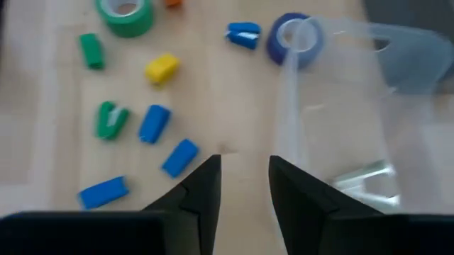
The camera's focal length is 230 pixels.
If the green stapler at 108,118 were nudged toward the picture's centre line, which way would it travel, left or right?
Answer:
Right
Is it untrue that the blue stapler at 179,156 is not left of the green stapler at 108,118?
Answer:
No
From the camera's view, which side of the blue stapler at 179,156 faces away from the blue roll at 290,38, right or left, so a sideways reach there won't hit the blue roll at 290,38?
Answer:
Left
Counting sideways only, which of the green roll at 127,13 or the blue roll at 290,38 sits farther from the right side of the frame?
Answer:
The green roll
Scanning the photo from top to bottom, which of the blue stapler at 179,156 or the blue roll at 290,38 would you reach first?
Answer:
The blue roll
